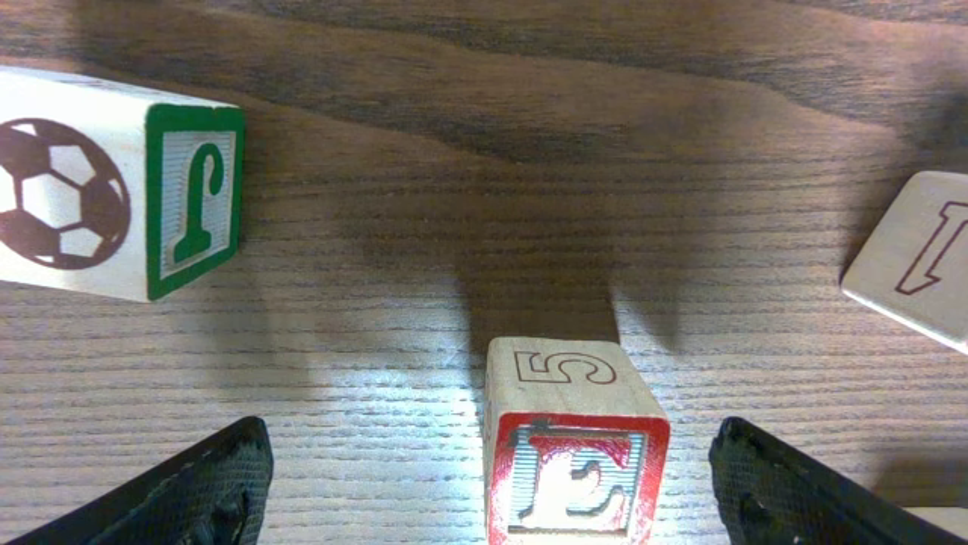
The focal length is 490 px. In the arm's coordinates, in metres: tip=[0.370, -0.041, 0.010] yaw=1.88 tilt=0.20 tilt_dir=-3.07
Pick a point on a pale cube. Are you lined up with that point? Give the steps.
Pale cube: at (926, 262)
Where the gripper would land: (483, 447)
Error right in the image ≈ 0.084 m
Error up in the image ≈ 0.037 m
Image right, in the arm's axes = (cos(yaw), sin(yaw)) = (cos(1.88), sin(1.88)) = (-0.304, 0.953)
Image up, in the arm's axes = (-sin(yaw), cos(yaw)) = (-0.953, -0.304)
Move = error right · image right + error up · image up = 0.084 · (-0.304, 0.953) + 0.037 · (-0.953, -0.304) = (-0.061, 0.069) m
Target = tip + move = (0.370, -0.041) + (-0.061, 0.069) = (0.309, 0.028) m
Length of the move = √((-0.061)² + 0.069²) = 0.092 m
Lined up (within 0.02 m)? 0.092 ≥ 0.02, so no
